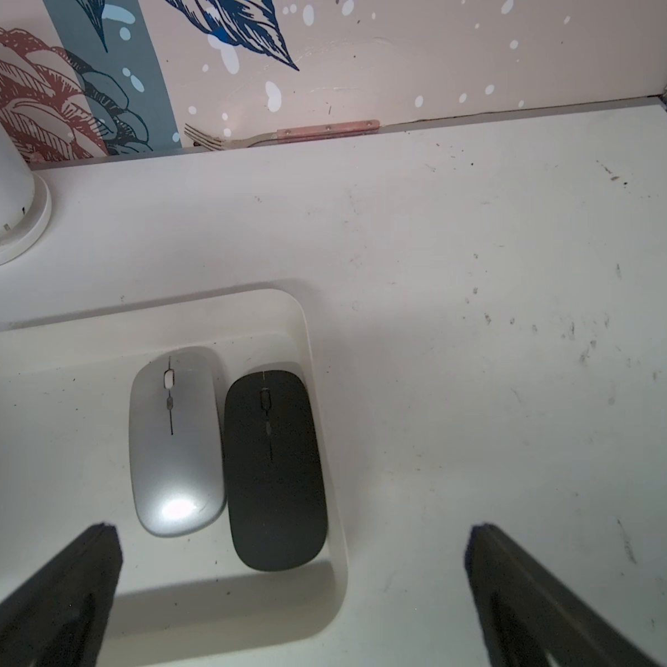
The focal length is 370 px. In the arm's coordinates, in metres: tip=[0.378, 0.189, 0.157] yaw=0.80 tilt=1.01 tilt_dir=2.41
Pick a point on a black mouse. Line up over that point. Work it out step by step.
Black mouse: pixel (274, 482)
Where the gripper would land: (302, 560)
Error right in the picture ≈ -0.016 m
Error up in the picture ≈ 0.036 m
Picture right, in the arm's axes = (cos(yaw), sin(yaw)) = (cos(0.80), sin(0.80)) = (0.697, 0.717)
Picture up, in the arm's axes = (-sin(yaw), cos(yaw)) = (-0.717, 0.697)
Move = error right * picture right + error up * picture up = -0.016 * (0.697, 0.717) + 0.036 * (-0.717, 0.697) = (-0.037, 0.014) m
Target = tip + move = (0.378, 0.189) + (-0.037, 0.014) = (0.341, 0.203) m
Distance to move = sqrt((-0.037)^2 + 0.014^2) = 0.040 m
Lined up to begin with (within 0.02 m)? 0.040 >= 0.02, so no
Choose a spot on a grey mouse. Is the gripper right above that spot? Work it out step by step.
Grey mouse: pixel (174, 427)
Where the gripper would land: (302, 560)
Error right in the picture ≈ -0.079 m
Error up in the picture ≈ 0.066 m
Picture right, in the arm's axes = (cos(yaw), sin(yaw)) = (cos(0.80), sin(0.80)) = (0.697, 0.717)
Picture up, in the arm's axes = (-sin(yaw), cos(yaw)) = (-0.717, 0.697)
Move = error right * picture right + error up * picture up = -0.079 * (0.697, 0.717) + 0.066 * (-0.717, 0.697) = (-0.102, -0.011) m
Target = tip + move = (0.378, 0.189) + (-0.102, -0.011) = (0.276, 0.178) m
Distance to move = sqrt((-0.102)^2 + (-0.011)^2) = 0.103 m
Lined up (within 0.02 m)? 0.103 >= 0.02, so no
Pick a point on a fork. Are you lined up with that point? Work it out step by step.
Fork: pixel (333, 133)
Where the gripper would land: (302, 560)
Error right in the picture ≈ 0.040 m
Error up in the picture ≈ 0.403 m
Picture right, in the arm's axes = (cos(yaw), sin(yaw)) = (cos(0.80), sin(0.80)) = (0.697, 0.717)
Picture up, in the arm's axes = (-sin(yaw), cos(yaw)) = (-0.717, 0.697)
Move = error right * picture right + error up * picture up = 0.040 * (0.697, 0.717) + 0.403 * (-0.717, 0.697) = (-0.261, 0.310) m
Target = tip + move = (0.378, 0.189) + (-0.261, 0.310) = (0.117, 0.499) m
Distance to move = sqrt((-0.261)^2 + 0.310^2) = 0.405 m
Lined up (within 0.02 m)? 0.405 >= 0.02, so no
